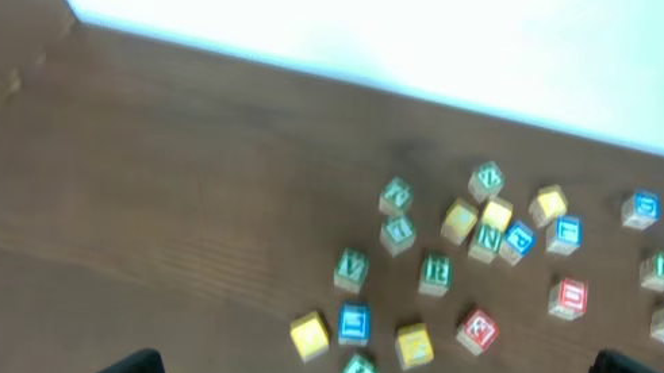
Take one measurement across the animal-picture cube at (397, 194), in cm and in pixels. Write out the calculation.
Actual size ≈ 4.2 cm
Endpoints: (388, 213), (404, 182)
Apparent size = √((404 - 388)² + (213 - 182)²) = 35 px
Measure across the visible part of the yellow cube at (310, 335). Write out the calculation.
Actual size ≈ 3.2 cm
Endpoints: (295, 342), (325, 330)
Apparent size = √((325 - 295)² + (342 - 330)²) = 32 px
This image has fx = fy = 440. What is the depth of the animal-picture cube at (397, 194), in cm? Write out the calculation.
Depth = focal length × actual size / apparent size = 440 × 4.2 / 35 = 52.8 cm
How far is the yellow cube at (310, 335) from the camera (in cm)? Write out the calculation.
Depth = focal length × actual size / apparent size = 440 × 3.2 / 32 = 44.0 cm
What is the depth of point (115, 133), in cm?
56.7
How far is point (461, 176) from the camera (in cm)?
58.1
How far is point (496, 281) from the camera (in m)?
0.518
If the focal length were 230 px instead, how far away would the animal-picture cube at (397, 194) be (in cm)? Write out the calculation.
Depth = focal length × actual size / apparent size = 230 × 4.2 / 35 = 27.6 cm
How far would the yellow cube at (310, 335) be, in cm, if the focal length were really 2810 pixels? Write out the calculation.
Depth = focal length × actual size / apparent size = 2810 × 3.2 / 32 = 281.0 cm
